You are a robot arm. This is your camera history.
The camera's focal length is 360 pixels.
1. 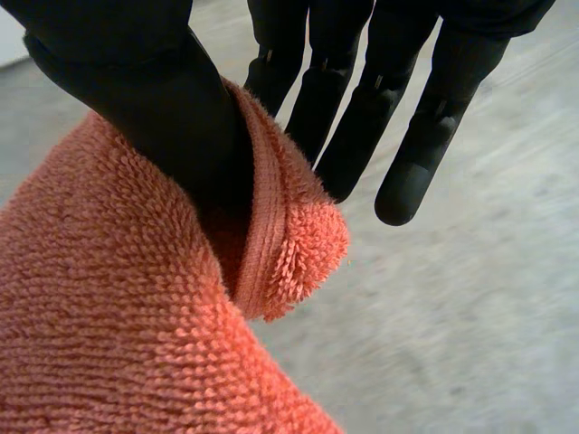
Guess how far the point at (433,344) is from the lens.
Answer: ~54.9 centimetres
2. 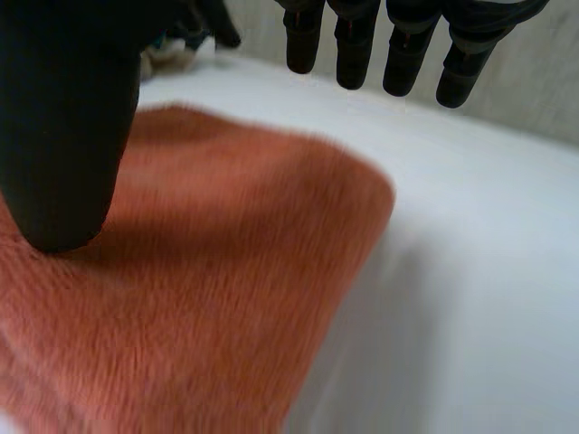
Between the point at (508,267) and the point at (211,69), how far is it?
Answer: ~64.0 centimetres
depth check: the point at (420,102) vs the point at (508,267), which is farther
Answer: the point at (420,102)
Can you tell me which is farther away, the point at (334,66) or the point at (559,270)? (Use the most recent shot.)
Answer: the point at (334,66)
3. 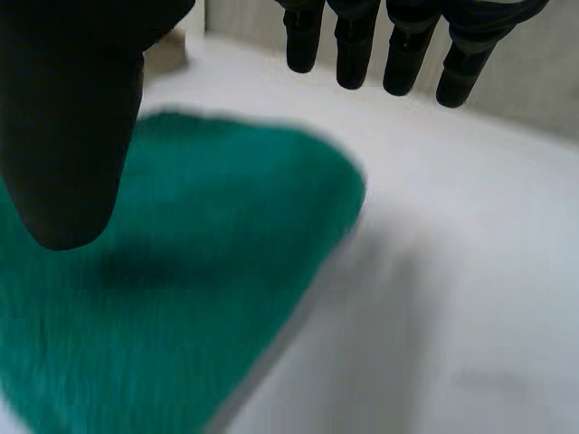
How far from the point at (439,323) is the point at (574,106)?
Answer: ~49.2 centimetres
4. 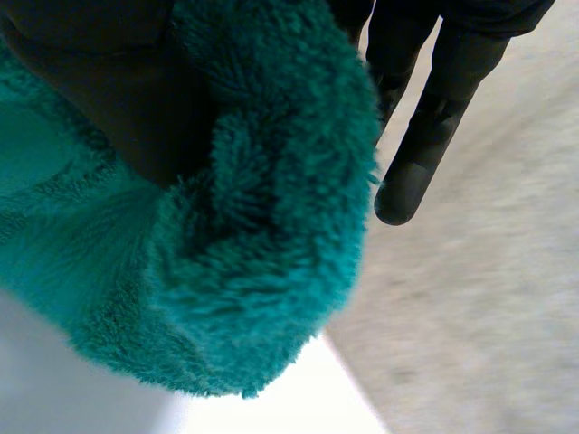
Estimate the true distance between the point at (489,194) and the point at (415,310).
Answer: ~21.4 centimetres
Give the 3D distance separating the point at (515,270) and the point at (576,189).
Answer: ~14.5 centimetres
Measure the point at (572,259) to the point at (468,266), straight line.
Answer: ~13.2 centimetres
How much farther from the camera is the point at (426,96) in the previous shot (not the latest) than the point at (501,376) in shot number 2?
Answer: 46.3 centimetres
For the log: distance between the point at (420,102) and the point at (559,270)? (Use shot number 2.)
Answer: ~44.2 centimetres
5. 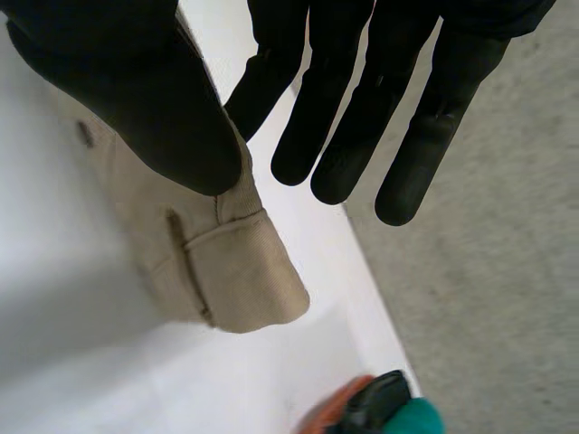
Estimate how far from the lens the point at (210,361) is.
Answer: ~36.5 centimetres
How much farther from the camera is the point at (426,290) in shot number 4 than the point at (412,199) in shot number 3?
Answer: 24.1 centimetres
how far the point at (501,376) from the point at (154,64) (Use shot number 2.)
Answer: ~54.8 centimetres
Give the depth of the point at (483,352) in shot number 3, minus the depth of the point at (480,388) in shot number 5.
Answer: -48.8 centimetres
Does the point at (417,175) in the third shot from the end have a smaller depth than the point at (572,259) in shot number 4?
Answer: yes
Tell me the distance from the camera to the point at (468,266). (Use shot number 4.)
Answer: ~53.6 centimetres
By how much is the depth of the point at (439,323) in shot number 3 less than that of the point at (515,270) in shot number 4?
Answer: 31.8 centimetres
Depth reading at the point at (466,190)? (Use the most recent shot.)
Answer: ~65.2 centimetres
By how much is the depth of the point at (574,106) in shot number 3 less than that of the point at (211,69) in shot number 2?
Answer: 20.0 centimetres
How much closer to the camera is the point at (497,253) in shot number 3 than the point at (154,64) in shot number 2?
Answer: 26.3 centimetres
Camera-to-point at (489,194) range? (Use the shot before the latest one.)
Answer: ~55.0 centimetres
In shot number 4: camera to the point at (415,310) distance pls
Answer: ~54.9 centimetres
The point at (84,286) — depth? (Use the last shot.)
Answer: ~30.2 centimetres
